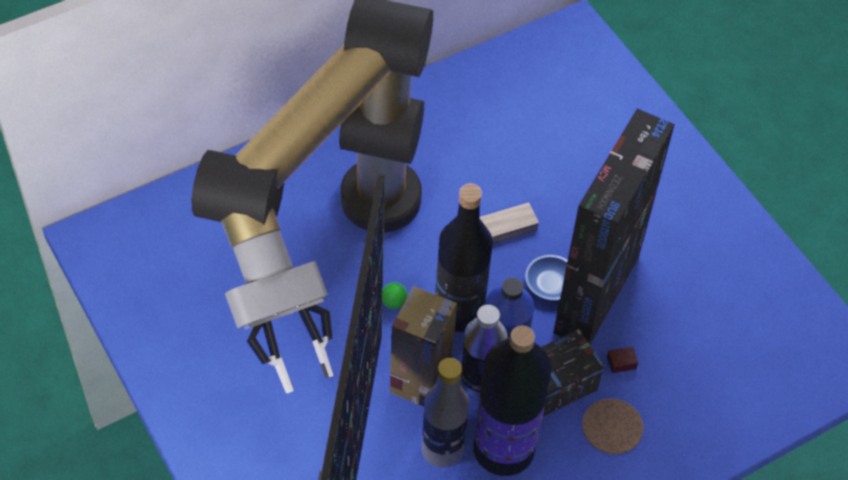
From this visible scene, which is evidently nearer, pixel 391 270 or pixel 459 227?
pixel 459 227

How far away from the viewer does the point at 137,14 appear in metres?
2.119

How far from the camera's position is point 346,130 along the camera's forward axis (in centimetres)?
220.8

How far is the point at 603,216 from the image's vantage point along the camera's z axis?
199.7cm

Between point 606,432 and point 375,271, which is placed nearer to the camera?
point 375,271

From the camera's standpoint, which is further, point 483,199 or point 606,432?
point 483,199

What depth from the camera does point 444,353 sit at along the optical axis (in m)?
2.133

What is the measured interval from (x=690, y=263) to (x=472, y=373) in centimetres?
42.2

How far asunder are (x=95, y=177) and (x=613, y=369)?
83.8cm

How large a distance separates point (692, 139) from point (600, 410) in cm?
53.6

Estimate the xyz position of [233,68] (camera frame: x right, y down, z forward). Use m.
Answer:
(-0.289, -0.260, 2.315)

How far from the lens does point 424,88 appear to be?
2536 millimetres

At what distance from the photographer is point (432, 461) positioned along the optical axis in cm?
213.9

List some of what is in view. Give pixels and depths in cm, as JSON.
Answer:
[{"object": "ball", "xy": [394, 295], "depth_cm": 226.1}, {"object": "bottle", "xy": [465, 258], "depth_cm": 211.5}]

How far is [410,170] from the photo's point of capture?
2396mm

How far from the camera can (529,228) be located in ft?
7.769

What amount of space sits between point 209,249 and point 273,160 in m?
0.304

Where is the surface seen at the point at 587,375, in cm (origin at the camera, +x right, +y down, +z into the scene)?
(23.1, 19.2, 216.1)
